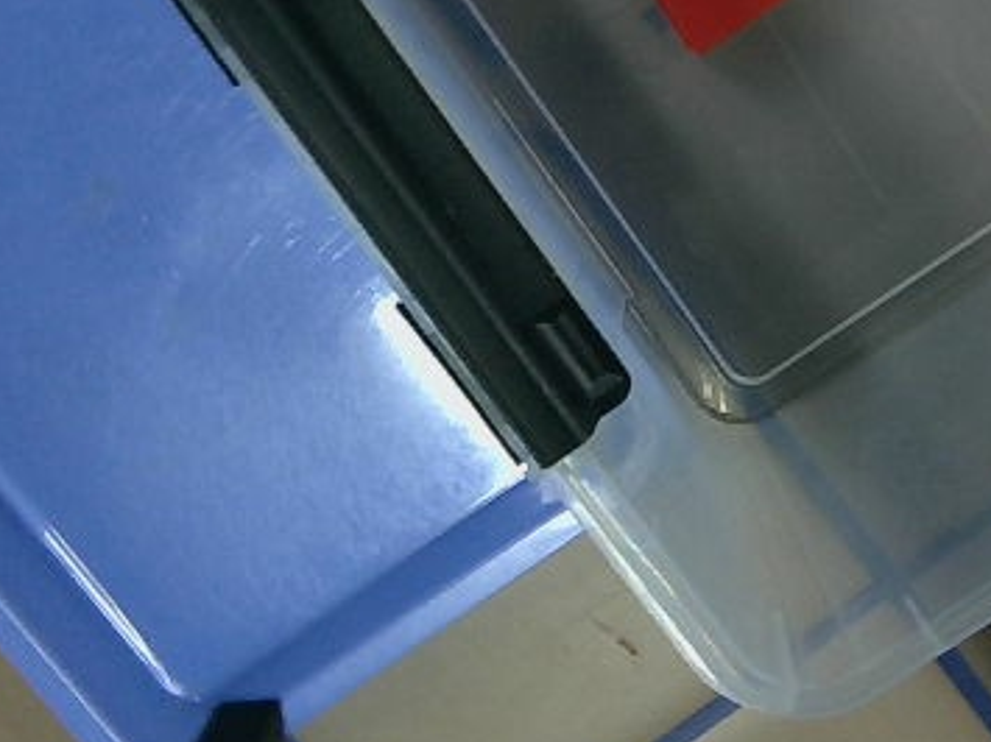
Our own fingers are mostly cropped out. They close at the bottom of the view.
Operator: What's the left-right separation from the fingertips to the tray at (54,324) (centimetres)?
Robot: 21.9 to the left
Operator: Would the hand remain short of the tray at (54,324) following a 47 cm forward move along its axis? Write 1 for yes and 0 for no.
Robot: 0
